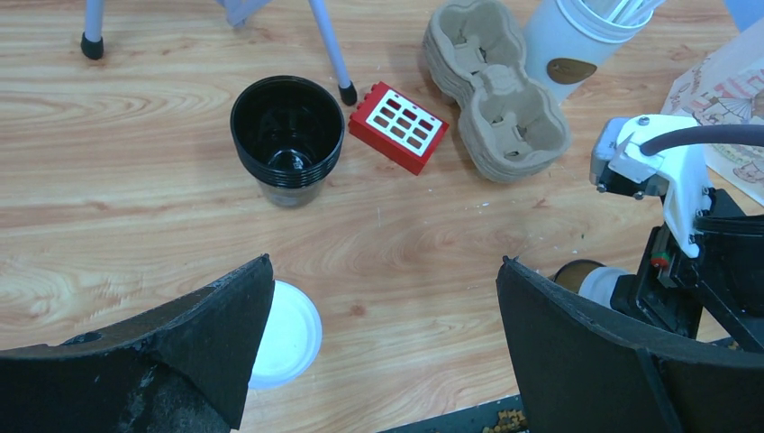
### For alignment with the beige pulp tray at pixel x=513, y=124, would you move the gripper left or right?
right

### With 0.4m more along my pointing direction, would I still be short of the cup at pixel x=287, y=121? Write 1 for yes and 0 for no.
0

### Left or right of the claw is the white lid at pixel x=287, y=352?
left

### Is the cup at pixel x=287, y=121 leftward or rightward of the gripper?
left

